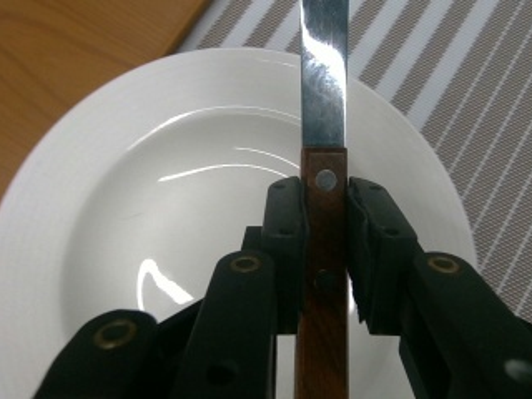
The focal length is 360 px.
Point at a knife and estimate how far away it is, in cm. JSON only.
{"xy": [321, 336], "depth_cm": 9.3}
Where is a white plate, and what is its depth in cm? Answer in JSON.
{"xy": [133, 201], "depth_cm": 18.3}
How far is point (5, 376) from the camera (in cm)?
14.9
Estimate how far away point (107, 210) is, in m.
0.18
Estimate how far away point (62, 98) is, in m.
0.20
